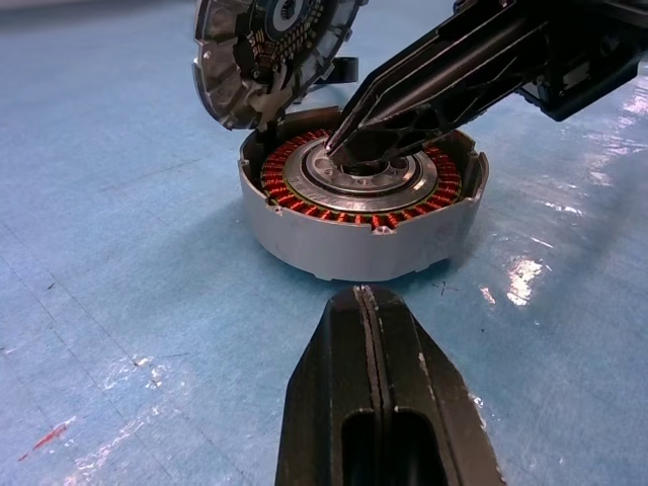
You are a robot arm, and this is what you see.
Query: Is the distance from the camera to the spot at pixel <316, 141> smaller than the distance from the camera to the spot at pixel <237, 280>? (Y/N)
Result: N
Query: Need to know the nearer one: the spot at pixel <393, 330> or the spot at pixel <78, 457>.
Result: The spot at pixel <393, 330>
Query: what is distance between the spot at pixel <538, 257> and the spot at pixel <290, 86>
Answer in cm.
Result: 12.4 centimetres
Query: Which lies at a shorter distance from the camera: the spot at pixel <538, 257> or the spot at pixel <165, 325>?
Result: The spot at pixel <165, 325>
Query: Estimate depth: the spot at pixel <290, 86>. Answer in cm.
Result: 16.7 centimetres
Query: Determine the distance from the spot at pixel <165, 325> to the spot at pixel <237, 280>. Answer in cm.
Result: 2.9 centimetres
